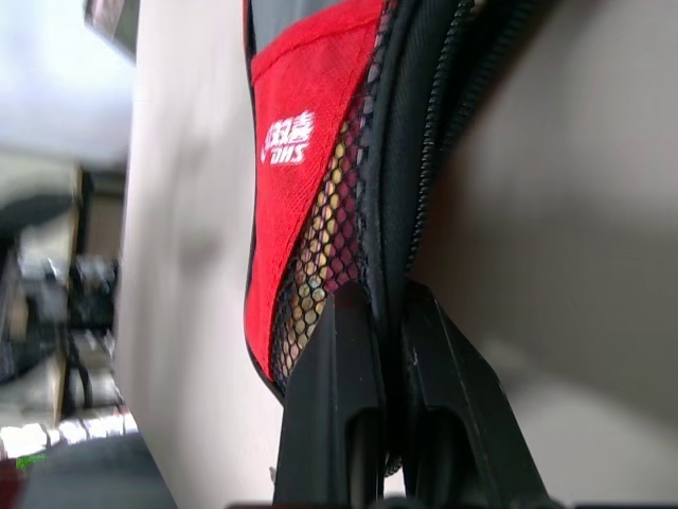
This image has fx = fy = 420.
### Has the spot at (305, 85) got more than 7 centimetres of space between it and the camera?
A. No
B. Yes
B

